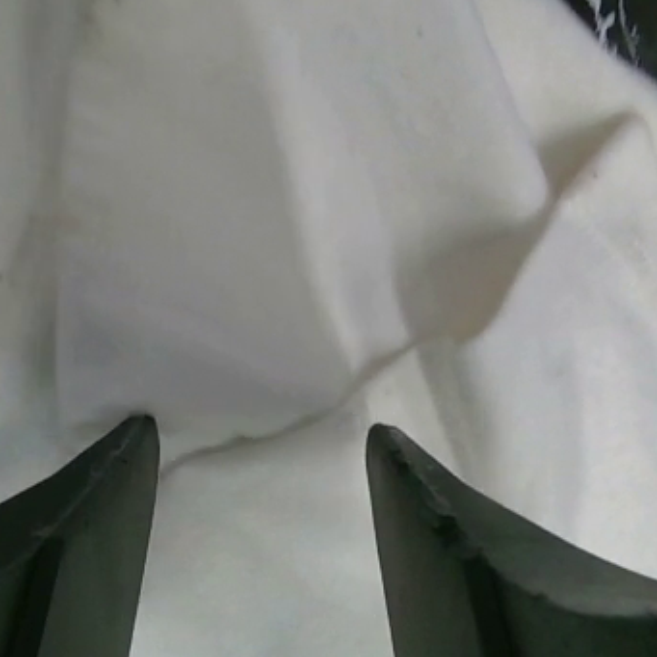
**Question:** how far is the cloth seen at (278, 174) off the gripper centerline, left or right (centimeters)?
**Answer:** 0.3 cm to the right.

